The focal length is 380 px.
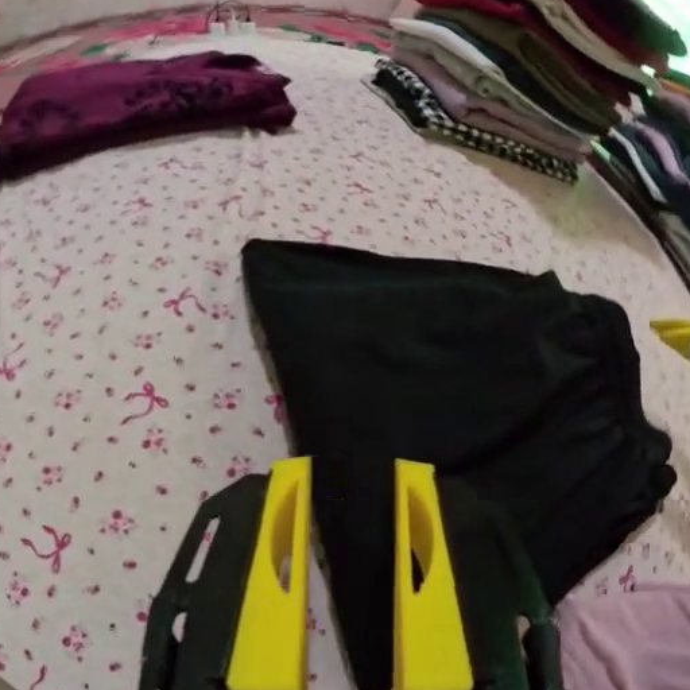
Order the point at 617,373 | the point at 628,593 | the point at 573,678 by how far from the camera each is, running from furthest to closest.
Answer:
the point at 617,373 > the point at 628,593 > the point at 573,678

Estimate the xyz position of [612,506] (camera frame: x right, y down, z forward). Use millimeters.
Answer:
(287, 149, 315)

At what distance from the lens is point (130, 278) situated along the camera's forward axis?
362 mm

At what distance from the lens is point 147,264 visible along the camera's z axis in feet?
1.234

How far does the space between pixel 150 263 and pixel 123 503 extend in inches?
9.80

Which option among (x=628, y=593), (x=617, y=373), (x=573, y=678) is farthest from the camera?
(x=617, y=373)

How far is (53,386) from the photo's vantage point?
0.277 m

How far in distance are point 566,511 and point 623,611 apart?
0.422 feet

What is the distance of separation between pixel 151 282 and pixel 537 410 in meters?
0.407

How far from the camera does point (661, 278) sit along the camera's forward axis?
2.446 ft

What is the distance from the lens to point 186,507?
0.805 feet

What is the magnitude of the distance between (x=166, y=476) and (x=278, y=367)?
128mm

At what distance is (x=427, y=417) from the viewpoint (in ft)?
1.051

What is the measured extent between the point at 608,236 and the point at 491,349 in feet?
2.062

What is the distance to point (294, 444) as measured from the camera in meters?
0.293

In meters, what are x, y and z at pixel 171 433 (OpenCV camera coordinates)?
(-0.137, 0.063, 0.277)

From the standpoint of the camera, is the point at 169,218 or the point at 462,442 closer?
the point at 462,442

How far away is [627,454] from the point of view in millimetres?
359

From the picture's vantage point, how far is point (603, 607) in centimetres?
25.3

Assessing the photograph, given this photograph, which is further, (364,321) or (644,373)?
(644,373)

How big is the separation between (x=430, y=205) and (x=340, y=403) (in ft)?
1.264

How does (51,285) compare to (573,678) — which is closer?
(573,678)

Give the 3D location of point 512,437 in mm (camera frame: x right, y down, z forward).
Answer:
(159, 80, 330)
